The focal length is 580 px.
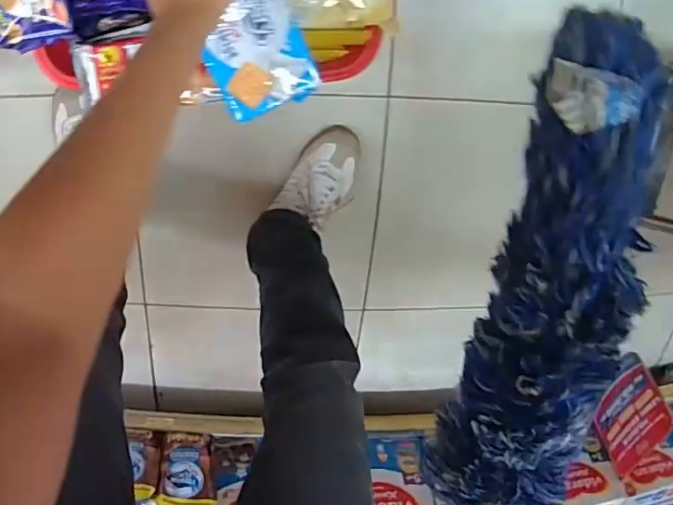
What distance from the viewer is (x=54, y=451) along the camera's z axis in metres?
0.20

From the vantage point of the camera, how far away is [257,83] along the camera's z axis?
0.46 m

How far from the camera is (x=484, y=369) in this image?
437mm

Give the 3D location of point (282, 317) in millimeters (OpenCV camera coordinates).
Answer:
(-65, 81, 707)

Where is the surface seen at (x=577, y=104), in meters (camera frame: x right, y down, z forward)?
(0.160, -0.088, 0.341)

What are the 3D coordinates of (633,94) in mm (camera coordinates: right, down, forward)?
(202, -93, 333)

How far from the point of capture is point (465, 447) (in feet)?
1.44

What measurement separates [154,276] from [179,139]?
0.25m

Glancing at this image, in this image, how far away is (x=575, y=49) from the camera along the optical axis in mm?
340

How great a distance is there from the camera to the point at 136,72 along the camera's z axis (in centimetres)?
30.7

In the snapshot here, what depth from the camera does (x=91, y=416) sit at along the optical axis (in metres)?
0.44

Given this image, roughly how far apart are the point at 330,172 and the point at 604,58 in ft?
1.79

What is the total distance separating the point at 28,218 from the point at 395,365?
3.187 feet

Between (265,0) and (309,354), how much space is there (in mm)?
376

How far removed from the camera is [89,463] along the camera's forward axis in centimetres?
42.5

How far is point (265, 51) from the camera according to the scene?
1.470 ft
